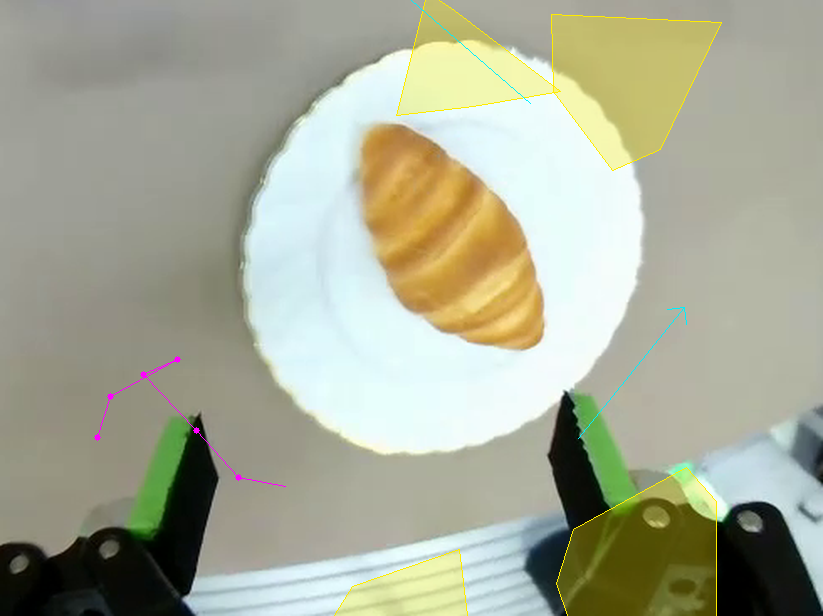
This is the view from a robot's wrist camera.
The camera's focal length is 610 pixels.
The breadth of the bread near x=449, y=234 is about 6.8 cm.
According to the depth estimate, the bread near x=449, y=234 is 27.4 cm from the camera.
